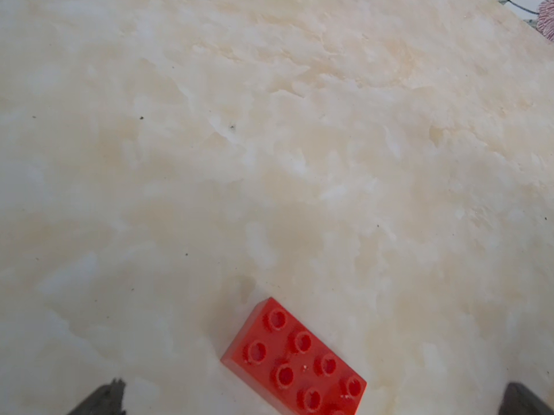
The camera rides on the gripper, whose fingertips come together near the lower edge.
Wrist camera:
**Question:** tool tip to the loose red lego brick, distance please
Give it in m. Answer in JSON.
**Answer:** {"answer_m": 0.085}

